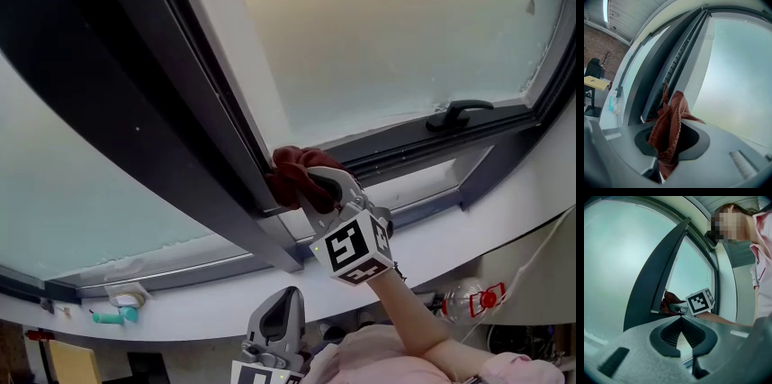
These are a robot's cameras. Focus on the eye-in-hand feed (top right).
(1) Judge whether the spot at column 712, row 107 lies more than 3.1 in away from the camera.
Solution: Yes
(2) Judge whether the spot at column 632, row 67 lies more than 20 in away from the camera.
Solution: Yes
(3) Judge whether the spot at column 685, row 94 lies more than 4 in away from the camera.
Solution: Yes
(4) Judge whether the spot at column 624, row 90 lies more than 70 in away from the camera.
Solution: No
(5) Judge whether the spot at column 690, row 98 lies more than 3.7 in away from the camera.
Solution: Yes
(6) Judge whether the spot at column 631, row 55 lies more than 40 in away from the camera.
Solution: Yes
